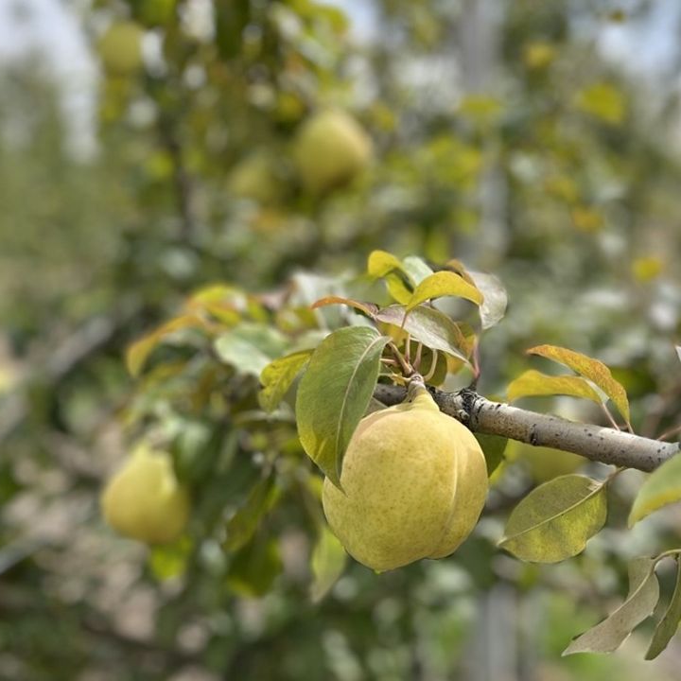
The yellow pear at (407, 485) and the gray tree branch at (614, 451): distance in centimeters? I'd say 9.2 cm.
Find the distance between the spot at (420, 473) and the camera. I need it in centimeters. It's 47.2 cm away.
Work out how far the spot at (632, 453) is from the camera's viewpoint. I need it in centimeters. Around 43.7 cm.
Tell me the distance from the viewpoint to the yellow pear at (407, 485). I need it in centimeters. 47.5 cm.
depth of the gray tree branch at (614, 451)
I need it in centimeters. Roughly 43.9 cm.
